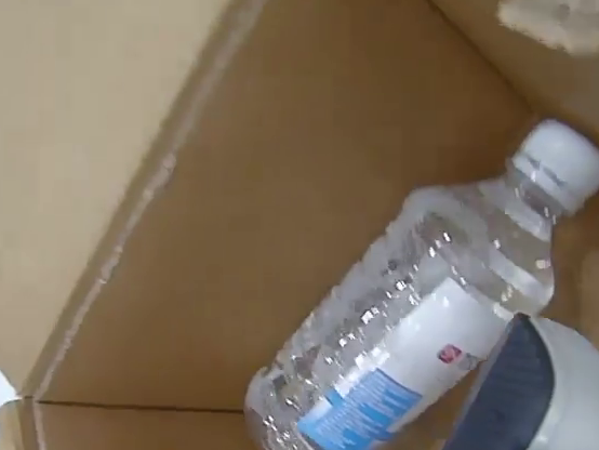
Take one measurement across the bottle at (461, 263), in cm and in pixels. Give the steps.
Real size ≈ 19.0 cm
Opposite edges: (257, 442), (595, 148)
Size in pixels = √((595 - 257)² + (442 - 148)²) = 448 px
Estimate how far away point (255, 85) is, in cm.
17.9
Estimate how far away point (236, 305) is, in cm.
24.9
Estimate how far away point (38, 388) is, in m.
0.241
